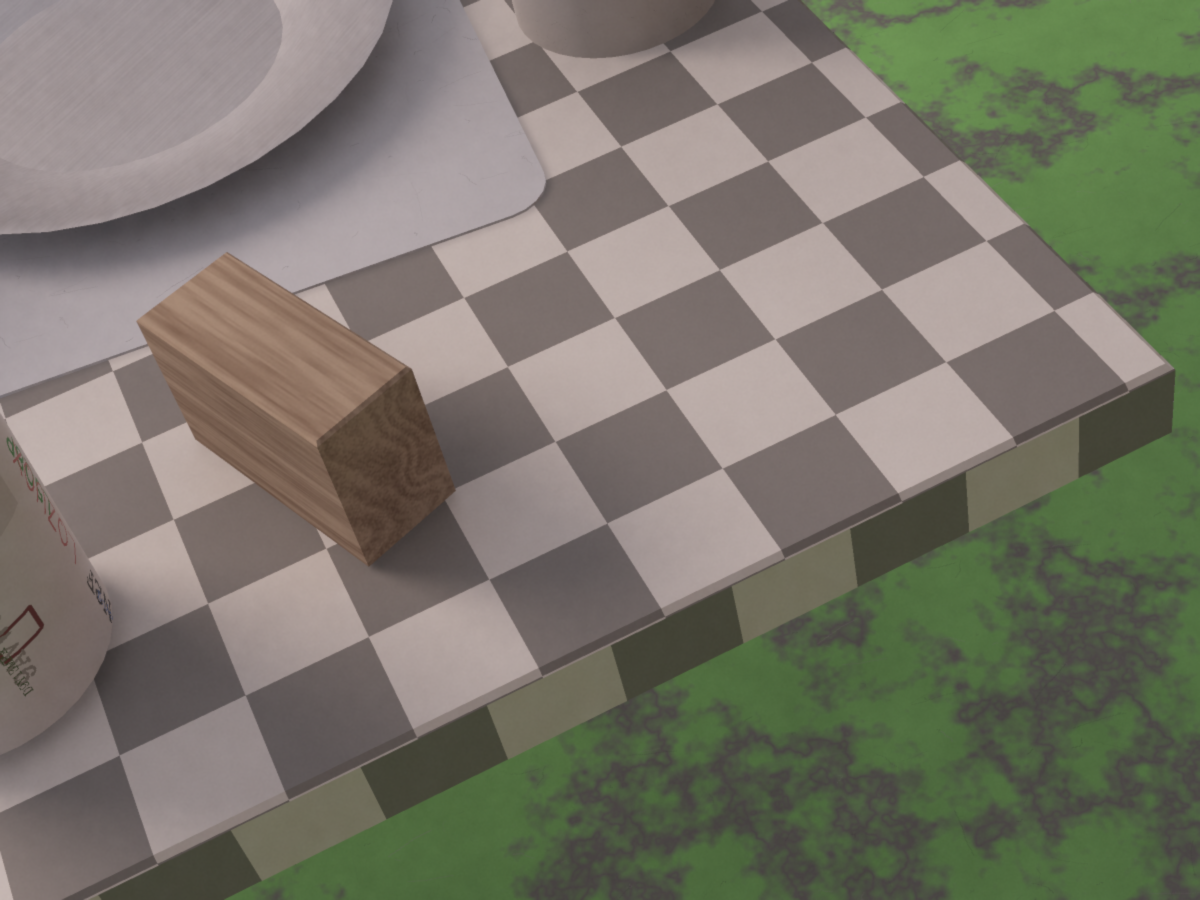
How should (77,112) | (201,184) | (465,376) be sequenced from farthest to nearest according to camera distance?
(77,112), (201,184), (465,376)

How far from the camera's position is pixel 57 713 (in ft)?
1.609

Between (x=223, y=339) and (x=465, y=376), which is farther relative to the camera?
(x=465, y=376)

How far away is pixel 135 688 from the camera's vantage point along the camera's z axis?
0.502m

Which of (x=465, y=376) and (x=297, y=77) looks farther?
(x=297, y=77)

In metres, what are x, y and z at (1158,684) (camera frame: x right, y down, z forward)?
(0.350, 0.147, 1.209)

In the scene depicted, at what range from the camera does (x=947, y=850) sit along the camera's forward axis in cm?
116.0

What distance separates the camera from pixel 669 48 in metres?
0.642

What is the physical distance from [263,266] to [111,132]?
0.096m

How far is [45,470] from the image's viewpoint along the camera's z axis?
561 mm

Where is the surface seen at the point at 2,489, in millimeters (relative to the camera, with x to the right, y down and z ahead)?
(-140, 9, 454)

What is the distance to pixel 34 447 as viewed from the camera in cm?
56.9

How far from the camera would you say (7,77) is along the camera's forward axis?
0.691 meters

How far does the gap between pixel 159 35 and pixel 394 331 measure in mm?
189

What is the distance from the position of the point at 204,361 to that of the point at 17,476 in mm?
63

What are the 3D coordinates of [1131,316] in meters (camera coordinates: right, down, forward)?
(0.390, -0.098, 1.419)

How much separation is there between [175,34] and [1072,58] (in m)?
1.097

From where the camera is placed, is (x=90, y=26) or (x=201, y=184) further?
(x=90, y=26)

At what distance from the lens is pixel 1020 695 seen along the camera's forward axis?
1222mm

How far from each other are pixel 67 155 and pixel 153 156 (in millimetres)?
33

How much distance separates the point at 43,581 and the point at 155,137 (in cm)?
22.5

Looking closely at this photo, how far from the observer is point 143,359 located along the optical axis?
58.6cm

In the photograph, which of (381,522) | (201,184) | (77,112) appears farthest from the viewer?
(77,112)
